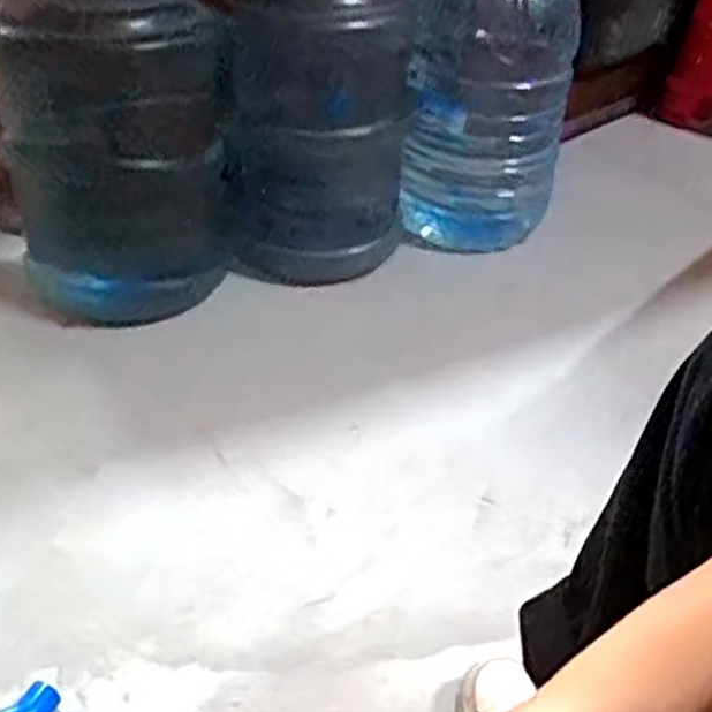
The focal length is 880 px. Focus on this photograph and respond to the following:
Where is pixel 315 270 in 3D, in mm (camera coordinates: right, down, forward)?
(-57, -122, 1253)

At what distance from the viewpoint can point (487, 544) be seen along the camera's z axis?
0.864 m

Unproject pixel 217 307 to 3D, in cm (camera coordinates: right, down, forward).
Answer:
(-18.1, -6.4, 116.9)

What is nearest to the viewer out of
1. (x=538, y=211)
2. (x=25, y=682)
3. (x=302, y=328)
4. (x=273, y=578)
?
(x=25, y=682)

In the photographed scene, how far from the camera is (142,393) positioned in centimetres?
102.7

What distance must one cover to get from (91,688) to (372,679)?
22.6 centimetres

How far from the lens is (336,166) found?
3.809 ft

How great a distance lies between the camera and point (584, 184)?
1.442 metres

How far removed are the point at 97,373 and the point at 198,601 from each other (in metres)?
0.366

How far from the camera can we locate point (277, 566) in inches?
33.08

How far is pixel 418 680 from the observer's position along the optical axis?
0.740m

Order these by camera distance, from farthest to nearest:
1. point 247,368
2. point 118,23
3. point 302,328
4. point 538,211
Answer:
1. point 538,211
2. point 302,328
3. point 247,368
4. point 118,23

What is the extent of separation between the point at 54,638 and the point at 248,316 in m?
0.536

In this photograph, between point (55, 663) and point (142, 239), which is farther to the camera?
point (142, 239)

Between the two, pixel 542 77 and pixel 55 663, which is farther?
pixel 542 77

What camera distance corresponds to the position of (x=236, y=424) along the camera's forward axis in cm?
101.7

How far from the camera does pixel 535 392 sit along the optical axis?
1.028 meters

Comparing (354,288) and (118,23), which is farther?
(354,288)

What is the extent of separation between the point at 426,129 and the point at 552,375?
38.9cm

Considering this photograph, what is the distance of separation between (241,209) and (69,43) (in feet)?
0.943

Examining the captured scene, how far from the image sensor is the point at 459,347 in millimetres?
1444

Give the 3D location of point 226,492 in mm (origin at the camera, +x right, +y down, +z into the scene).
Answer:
(-133, 140, 922)

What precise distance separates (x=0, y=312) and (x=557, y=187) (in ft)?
2.799
